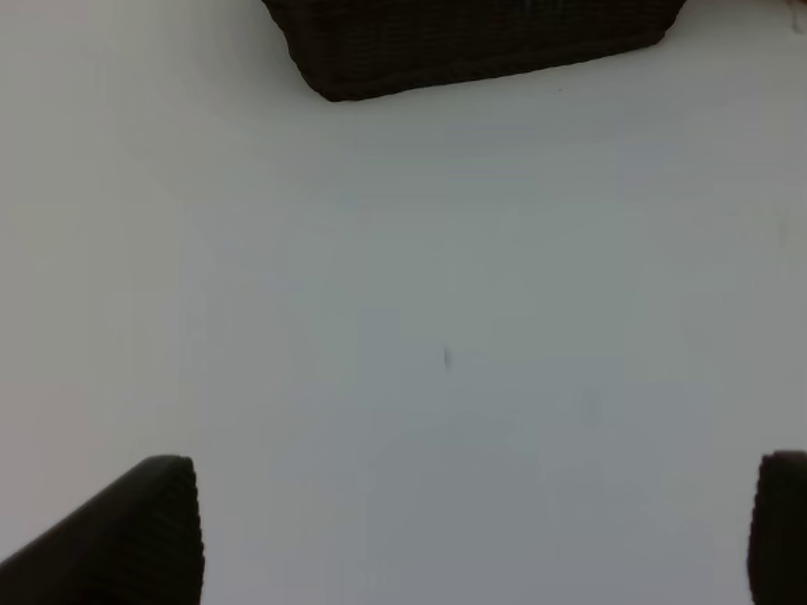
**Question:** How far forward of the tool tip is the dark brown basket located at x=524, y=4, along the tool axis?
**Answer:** 40.9 cm.

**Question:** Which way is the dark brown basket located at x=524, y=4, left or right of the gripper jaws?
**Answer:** right

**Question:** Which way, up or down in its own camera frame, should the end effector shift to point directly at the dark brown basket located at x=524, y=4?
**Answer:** Up, in the camera frame.

